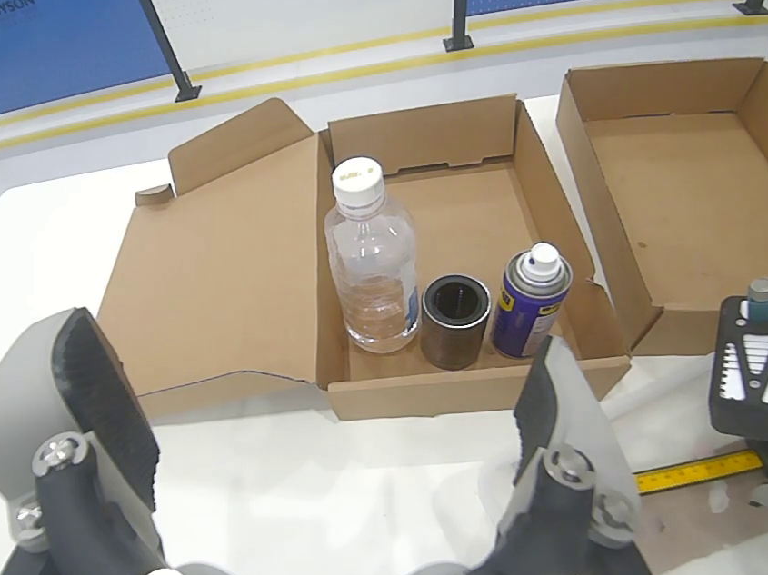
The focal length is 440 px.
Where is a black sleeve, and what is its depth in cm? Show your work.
Position in the image: (456, 307)
Edges: (421, 320), (486, 324)
Apparent span = sqrt((486 - 421)^2 + (324 - 320)^2) = 65 px
True span: about 4.7 cm
Distance = focal length * true span / apparent span = 440 * 4.7 / 65 = 31.8 cm
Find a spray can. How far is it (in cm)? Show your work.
Position in the image: (529, 301)
Edges: (500, 290), (559, 310)
Apparent span = sqrt((559 - 500)^2 + (310 - 290)^2) = 62 px
True span: about 4.2 cm
Distance = focal length * true span / apparent span = 440 * 4.2 / 62 = 29.8 cm
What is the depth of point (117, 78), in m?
2.398
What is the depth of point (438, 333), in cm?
33.0
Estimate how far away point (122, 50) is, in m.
2.269
